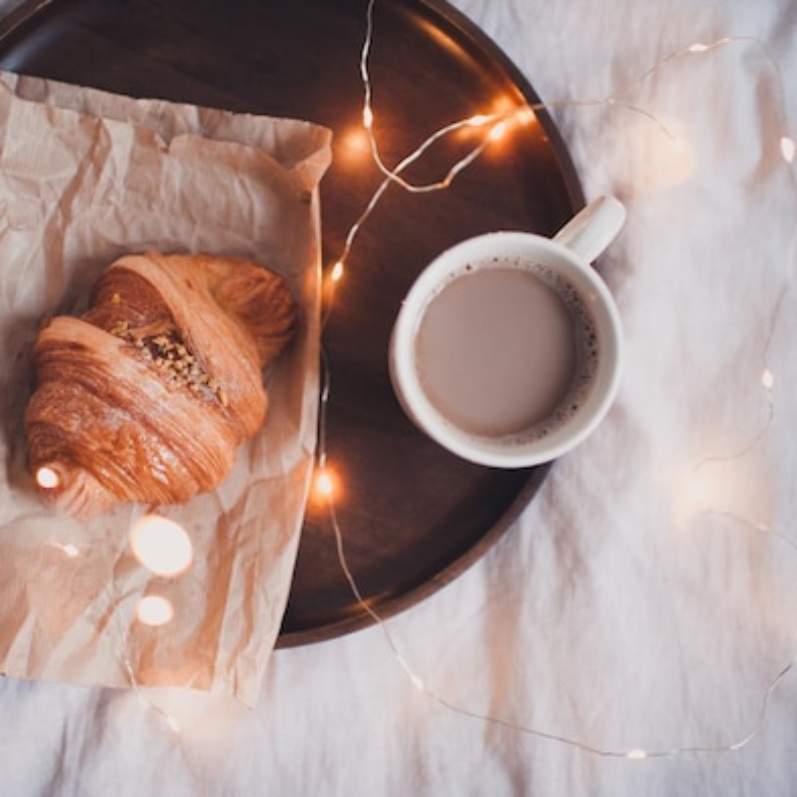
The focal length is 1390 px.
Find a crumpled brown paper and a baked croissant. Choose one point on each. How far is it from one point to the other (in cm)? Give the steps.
Crumpled brown paper: pixel (39, 270), depth ≈ 63.7 cm
Baked croissant: pixel (154, 381), depth ≈ 60.8 cm
Gap across the image ≈ 7.6 cm
Depth gap = 63.7 − 60.8 = 2.9 cm
Total distance = √(gap across the image² + depth gap²) = √(7.6² + 2.9²) = 8.1 cm
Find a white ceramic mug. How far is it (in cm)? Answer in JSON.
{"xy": [480, 350], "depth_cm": 61.4}
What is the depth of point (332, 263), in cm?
64.3
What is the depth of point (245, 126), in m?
0.64
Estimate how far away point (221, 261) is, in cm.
62.4
